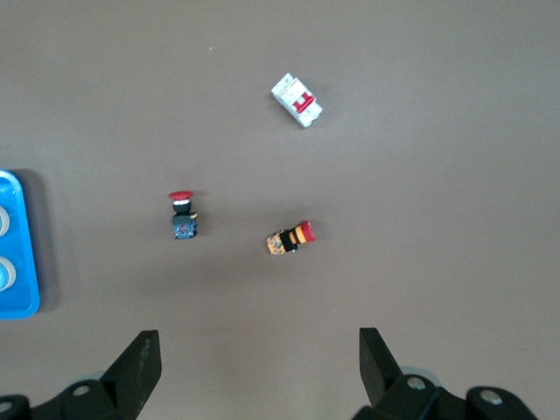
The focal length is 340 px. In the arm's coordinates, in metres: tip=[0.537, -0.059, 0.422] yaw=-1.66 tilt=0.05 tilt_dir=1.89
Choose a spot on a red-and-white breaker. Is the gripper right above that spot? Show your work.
Red-and-white breaker: pixel (297, 98)
Where the gripper would land: (285, 212)
Error right in the image ≈ 0.020 m
Error up in the image ≈ 0.177 m
Image right, in the arm's axes = (cos(yaw), sin(yaw)) = (cos(-1.66), sin(-1.66)) = (-0.089, -0.996)
Image up, in the arm's axes = (-sin(yaw), cos(yaw)) = (0.996, -0.089)
Move = error right × image right + error up × image up = 0.020 × (-0.089, -0.996) + 0.177 × (0.996, -0.089) = (0.175, -0.036) m
New position = tip + move = (0.537, -0.059) + (0.175, -0.036) = (0.712, -0.095) m
Length of the move = √(0.175² + (-0.036)²) = 0.179 m
Lined up (within 0.02 m)? 0.179 ≥ 0.02, so no
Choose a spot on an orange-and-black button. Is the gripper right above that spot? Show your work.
Orange-and-black button: pixel (291, 240)
Where the gripper would land: (285, 212)
Error right in the image ≈ 0.010 m
Error up in the image ≈ -0.043 m
Image right, in the arm's axes = (cos(yaw), sin(yaw)) = (cos(-1.66), sin(-1.66)) = (-0.089, -0.996)
Image up, in the arm's axes = (-sin(yaw), cos(yaw)) = (0.996, -0.089)
Move = error right × image right + error up × image up = 0.010 × (-0.089, -0.996) + (-0.043) × (0.996, -0.089) = (-0.044, -0.006) m
New position = tip + move = (0.537, -0.059) + (-0.044, -0.006) = (0.493, -0.065) m
Length of the move = √((-0.044)² + (-0.006)²) = 0.044 m
Lined up (within 0.02 m)? 0.044 ≥ 0.02, so no
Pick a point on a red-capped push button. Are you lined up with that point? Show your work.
Red-capped push button: pixel (183, 216)
Where the gripper would land: (285, 212)
Error right in the image ≈ -0.168 m
Error up in the image ≈ -0.002 m
Image right, in the arm's axes = (cos(yaw), sin(yaw)) = (cos(-1.66), sin(-1.66)) = (-0.089, -0.996)
Image up, in the arm's axes = (-sin(yaw), cos(yaw)) = (0.996, -0.089)
Move = error right × image right + error up × image up = -0.168 × (-0.089, -0.996) + (-0.002) × (0.996, -0.089) = (0.013, 0.168) m
New position = tip + move = (0.537, -0.059) + (0.013, 0.168) = (0.550, 0.109) m
Length of the move = √(0.013² + 0.168²) = 0.169 m
Lined up (within 0.02 m)? 0.169 ≥ 0.02, so no
